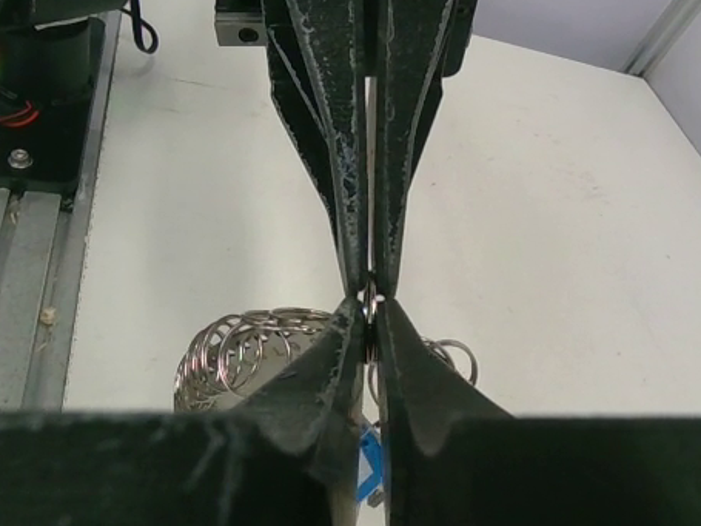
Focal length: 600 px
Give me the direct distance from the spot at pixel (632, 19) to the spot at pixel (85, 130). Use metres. 0.760
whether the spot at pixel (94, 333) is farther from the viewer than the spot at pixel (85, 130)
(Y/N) N
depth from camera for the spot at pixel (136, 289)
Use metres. 0.371
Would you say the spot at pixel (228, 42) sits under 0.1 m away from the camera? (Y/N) N
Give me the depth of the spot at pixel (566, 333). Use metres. 0.468
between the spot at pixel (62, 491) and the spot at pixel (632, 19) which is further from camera spot at pixel (632, 19)
